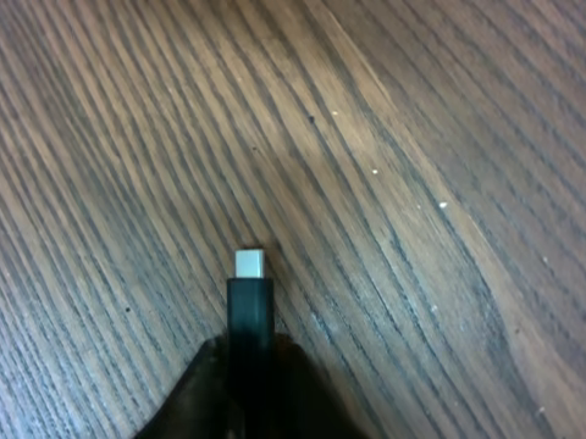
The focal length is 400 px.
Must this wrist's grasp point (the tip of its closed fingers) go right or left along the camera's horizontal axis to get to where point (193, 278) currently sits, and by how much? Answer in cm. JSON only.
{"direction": "left", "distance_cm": 1.9}

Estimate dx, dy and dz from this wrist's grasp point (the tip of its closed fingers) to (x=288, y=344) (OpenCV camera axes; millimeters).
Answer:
(6, -3, 6)

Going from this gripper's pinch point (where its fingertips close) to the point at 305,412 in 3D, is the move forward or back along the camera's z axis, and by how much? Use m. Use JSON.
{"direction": "back", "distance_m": 0.032}

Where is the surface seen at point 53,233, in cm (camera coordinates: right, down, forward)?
(-6.4, 0.4, 10.1)

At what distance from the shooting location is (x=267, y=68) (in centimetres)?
10.9

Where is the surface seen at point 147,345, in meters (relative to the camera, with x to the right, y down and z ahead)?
(-0.038, 0.032, 0.099)

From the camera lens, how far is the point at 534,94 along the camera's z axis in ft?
0.367

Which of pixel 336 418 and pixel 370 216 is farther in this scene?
pixel 370 216

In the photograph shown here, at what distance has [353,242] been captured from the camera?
0.345 ft

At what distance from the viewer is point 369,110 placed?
10.9 cm

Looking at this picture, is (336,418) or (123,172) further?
(123,172)

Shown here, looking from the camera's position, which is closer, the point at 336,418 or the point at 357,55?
the point at 336,418

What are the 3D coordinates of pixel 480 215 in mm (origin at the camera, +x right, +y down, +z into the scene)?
(49, -1, 107)

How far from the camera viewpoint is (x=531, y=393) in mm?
103

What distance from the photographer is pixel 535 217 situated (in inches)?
4.25

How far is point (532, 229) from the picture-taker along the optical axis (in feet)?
0.353

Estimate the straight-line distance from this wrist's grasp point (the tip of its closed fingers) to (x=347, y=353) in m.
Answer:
0.022

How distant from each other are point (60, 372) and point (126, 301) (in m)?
0.025

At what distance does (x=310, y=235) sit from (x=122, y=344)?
0.057 m

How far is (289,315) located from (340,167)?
4.1cm

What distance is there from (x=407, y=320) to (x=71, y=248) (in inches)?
3.54

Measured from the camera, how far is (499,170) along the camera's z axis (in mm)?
109

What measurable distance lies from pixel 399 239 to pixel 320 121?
0.124 ft

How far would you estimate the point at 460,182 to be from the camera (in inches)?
4.26

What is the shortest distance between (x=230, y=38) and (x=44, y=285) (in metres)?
0.084
